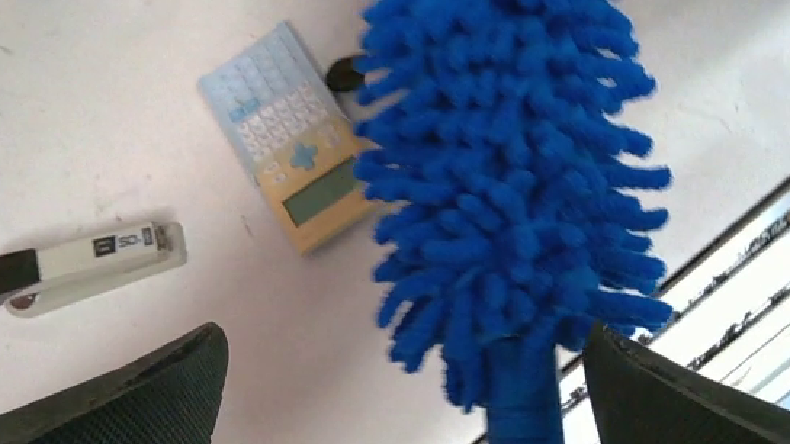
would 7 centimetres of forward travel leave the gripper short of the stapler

yes

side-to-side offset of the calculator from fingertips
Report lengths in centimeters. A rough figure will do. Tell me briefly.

I'd say 8 centimetres to the left.

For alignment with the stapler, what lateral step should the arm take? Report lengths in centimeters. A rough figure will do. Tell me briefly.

Probably 23 centimetres to the left.

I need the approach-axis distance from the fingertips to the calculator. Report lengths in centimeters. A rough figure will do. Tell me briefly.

Around 25 centimetres to go.

